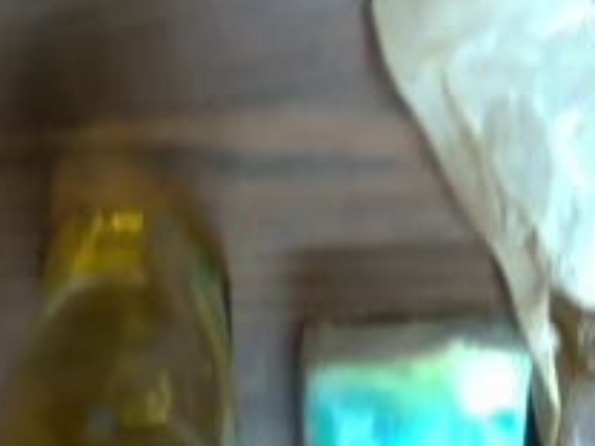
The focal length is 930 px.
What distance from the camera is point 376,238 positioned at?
9.23 inches

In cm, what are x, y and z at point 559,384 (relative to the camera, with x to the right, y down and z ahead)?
(6.0, 3.8, 22.6)

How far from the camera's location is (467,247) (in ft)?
0.779

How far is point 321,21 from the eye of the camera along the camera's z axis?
0.219m

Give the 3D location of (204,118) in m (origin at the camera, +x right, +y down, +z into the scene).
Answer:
(-0.023, -0.025, 0.222)

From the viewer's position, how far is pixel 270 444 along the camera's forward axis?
0.246m

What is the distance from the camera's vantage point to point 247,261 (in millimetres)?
232

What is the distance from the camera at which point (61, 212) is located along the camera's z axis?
0.223m

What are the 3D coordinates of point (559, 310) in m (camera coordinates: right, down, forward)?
(0.059, 0.020, 0.222)

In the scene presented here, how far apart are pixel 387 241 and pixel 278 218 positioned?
0.028 meters

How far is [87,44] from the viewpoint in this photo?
0.702 ft

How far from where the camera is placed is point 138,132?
0.724 ft

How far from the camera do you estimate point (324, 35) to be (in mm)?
220

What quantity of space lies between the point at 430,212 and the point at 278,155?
0.040 metres

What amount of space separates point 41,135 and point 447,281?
10.7 centimetres
